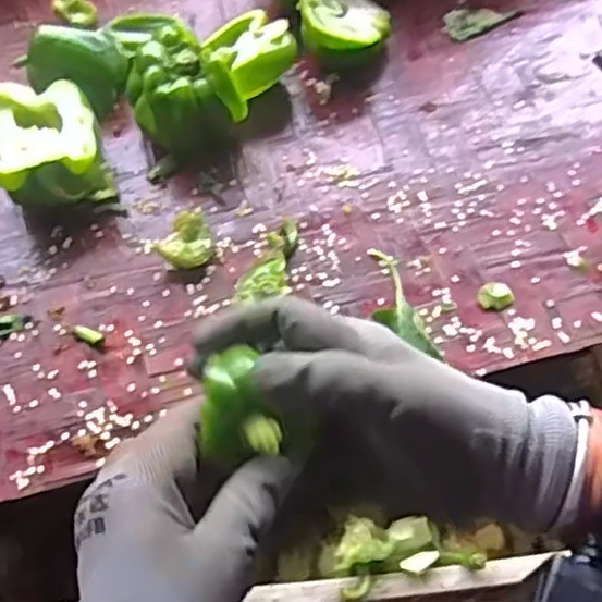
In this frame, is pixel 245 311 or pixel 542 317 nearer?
pixel 245 311

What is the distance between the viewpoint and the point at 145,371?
500 millimetres

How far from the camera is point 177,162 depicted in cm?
59.3

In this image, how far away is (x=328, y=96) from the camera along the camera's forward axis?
24.66 inches

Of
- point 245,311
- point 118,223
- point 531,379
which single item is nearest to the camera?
point 245,311

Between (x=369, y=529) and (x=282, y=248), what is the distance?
0.659 ft

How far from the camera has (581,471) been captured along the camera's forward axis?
11.73 inches

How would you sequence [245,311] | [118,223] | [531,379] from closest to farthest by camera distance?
[245,311], [118,223], [531,379]

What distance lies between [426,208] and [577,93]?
17.1 centimetres

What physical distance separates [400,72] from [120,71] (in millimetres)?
225

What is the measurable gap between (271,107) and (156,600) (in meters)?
0.452

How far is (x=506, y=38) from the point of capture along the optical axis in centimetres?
66.8

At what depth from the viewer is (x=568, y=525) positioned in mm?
304

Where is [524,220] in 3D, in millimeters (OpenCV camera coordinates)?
(159, -56, 562)

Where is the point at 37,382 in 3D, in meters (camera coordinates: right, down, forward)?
(-0.176, 0.055, 0.496)

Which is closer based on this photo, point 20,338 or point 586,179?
point 20,338

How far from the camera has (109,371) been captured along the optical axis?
1.645 feet

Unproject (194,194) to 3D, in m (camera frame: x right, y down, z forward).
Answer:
(-0.081, -0.079, 0.576)

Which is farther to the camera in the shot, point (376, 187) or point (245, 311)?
point (376, 187)

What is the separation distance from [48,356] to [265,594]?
0.709 feet

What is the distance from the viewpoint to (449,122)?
616mm

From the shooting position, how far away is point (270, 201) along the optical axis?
1.888 feet

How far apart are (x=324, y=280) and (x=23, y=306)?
0.213 metres
